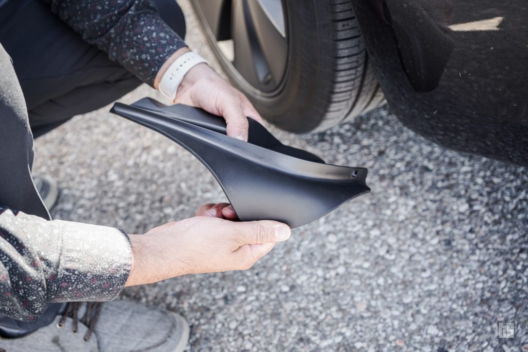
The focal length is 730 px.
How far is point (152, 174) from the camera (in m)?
1.07
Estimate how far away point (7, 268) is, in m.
0.65
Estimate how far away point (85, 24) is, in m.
0.88
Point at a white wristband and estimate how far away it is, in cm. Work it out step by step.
Location: (178, 73)
Edges: (161, 93), (195, 52)
Size in the image = sqrt((195 - 161)^2 + (93 - 52)^2) = 53 px
Real size ≈ 6.3 cm
Depth = focal length * real size / size in the image = 730 * 6.3 / 53 = 86.8 cm
